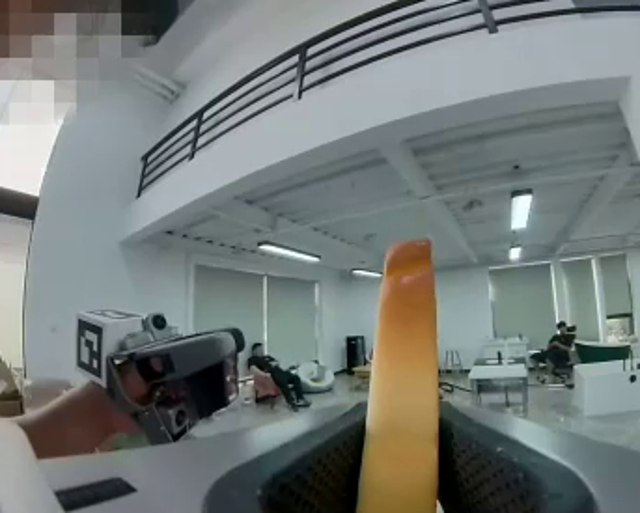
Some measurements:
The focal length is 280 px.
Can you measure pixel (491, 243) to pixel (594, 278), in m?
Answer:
About 3.025 m, straight-line.
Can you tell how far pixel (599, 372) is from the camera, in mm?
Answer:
About 2327 mm.
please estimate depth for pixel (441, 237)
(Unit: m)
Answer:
Its depth is about 4.262 m.
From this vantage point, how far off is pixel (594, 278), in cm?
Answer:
Estimated at 431.3 cm.
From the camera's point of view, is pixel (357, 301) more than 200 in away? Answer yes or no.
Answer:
yes
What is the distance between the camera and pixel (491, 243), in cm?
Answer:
It's roughly 441.6 cm from the lens.
